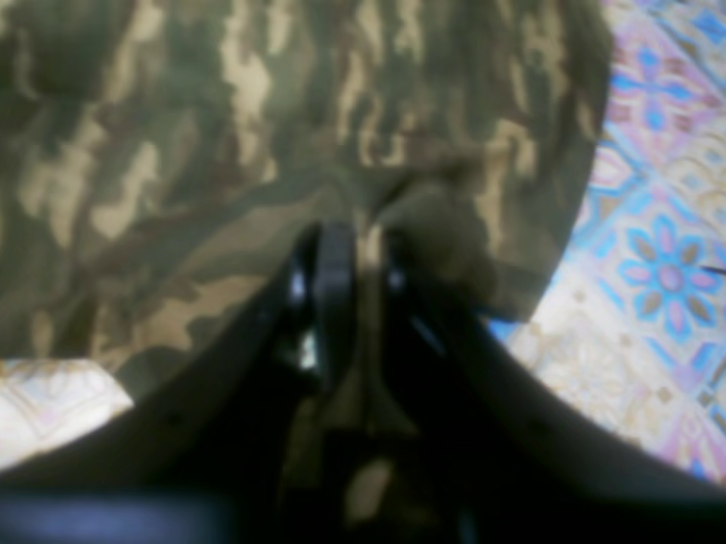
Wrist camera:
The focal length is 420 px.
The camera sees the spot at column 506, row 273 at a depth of 220 mm.
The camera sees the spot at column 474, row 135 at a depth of 231 mm.
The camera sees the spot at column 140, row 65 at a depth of 207 mm.
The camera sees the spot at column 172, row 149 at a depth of 199 mm.
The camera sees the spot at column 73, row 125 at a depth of 194 mm.
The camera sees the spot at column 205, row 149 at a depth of 202 mm.
